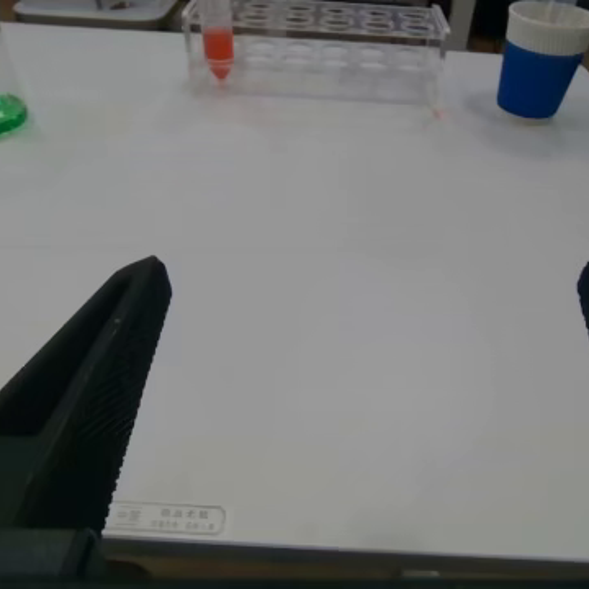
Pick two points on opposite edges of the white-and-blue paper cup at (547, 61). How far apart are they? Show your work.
True size ≈ 6.3 cm
Opposite edges: (504, 55), (577, 65)
Apparent size = sqrt((577 - 504)^2 + (65 - 55)^2) = 74 px
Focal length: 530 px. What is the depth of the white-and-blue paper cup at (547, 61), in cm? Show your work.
Depth = focal length * true size / apparent size = 530 * 6.3 / 74 = 45.1 cm
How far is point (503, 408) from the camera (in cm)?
26.9
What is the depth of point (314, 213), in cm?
38.2
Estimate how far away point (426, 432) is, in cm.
25.6
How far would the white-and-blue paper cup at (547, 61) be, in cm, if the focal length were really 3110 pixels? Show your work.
Depth = focal length * true size / apparent size = 3110 * 6.3 / 74 = 264.8 cm
